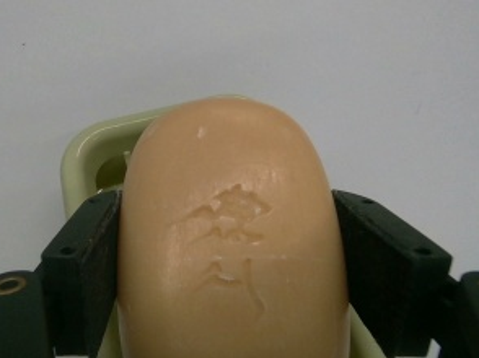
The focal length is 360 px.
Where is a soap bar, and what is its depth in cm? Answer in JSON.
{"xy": [233, 306], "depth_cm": 7.2}
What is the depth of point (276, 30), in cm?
20.0
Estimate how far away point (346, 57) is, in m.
0.192
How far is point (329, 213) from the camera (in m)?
0.085
